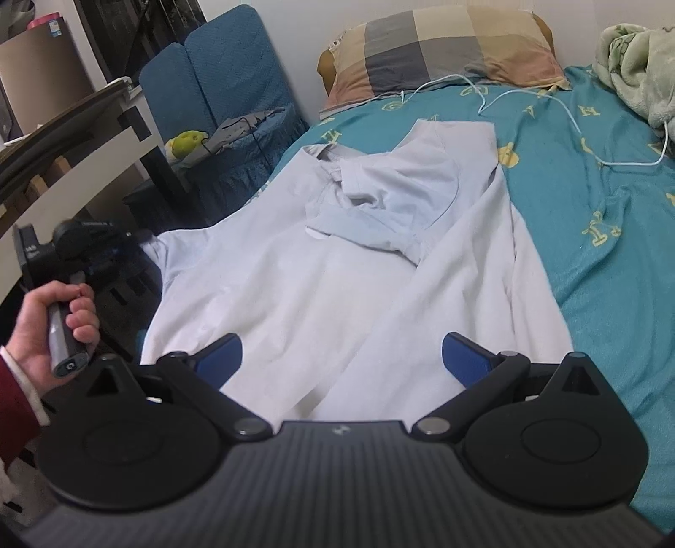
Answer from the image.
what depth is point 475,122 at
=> 0.401 meters
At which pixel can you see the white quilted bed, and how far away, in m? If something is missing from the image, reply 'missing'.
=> missing
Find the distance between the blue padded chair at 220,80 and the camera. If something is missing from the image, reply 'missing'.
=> 1.122 meters
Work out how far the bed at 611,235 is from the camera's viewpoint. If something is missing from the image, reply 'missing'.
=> 0.207 meters
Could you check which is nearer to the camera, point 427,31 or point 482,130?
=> Point 482,130
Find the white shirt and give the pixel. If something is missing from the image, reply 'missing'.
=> 320,287
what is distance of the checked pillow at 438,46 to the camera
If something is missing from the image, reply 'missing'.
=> 0.724 meters
